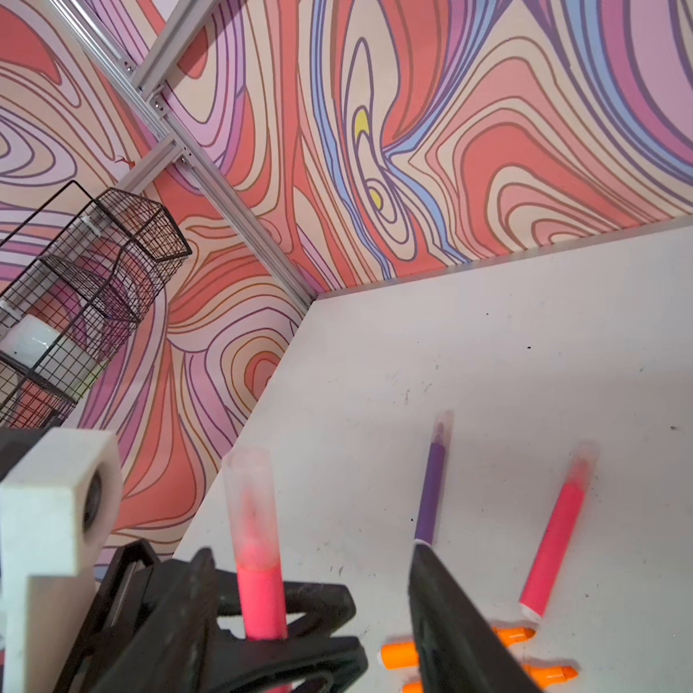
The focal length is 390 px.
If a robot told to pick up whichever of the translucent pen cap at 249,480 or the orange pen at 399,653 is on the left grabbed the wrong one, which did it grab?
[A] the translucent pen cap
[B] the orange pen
[B]
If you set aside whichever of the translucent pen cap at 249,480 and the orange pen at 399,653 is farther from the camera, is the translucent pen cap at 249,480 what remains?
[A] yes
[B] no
[A]
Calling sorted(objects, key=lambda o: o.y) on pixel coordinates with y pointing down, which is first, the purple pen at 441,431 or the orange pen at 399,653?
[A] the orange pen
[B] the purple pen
[B]
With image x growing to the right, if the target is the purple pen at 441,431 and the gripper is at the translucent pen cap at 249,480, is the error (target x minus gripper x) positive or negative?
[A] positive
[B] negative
[A]
